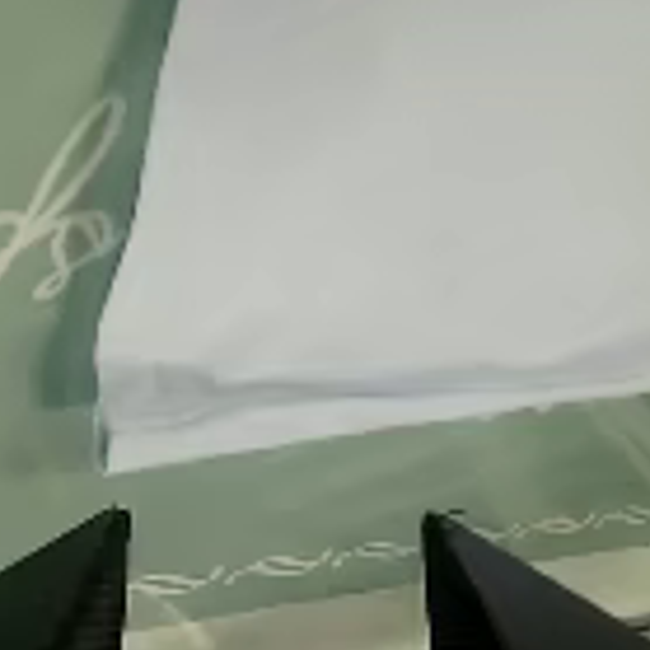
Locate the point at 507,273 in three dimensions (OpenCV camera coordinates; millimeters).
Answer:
(45, -13, 278)

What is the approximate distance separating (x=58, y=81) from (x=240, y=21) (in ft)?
0.112

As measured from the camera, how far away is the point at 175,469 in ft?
0.889

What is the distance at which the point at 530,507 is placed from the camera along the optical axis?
35.7 cm

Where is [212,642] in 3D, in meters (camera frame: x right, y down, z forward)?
(-0.033, 0.094, 0.326)

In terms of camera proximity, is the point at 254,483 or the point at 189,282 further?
the point at 254,483

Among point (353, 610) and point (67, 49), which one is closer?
point (67, 49)

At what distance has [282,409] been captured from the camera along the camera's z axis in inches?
10.70

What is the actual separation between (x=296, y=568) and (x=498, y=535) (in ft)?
0.243

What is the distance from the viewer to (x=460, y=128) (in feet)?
0.795

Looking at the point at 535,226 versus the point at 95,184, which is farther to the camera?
the point at 535,226

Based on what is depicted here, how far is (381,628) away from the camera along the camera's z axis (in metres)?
0.364

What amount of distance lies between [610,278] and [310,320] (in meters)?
0.089

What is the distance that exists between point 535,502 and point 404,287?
0.403 ft

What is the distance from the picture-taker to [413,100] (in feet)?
0.760

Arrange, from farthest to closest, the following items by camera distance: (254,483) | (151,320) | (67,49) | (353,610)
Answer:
(353,610) > (254,483) > (151,320) > (67,49)

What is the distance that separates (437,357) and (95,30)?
127mm

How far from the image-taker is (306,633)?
345 millimetres

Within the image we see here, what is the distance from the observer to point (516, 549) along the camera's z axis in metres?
0.370

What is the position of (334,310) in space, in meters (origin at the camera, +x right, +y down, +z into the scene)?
(0.002, -0.003, 0.257)

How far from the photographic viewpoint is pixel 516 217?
268mm

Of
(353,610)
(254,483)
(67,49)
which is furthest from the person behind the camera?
(353,610)

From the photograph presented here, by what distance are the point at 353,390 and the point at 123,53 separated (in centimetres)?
11.0
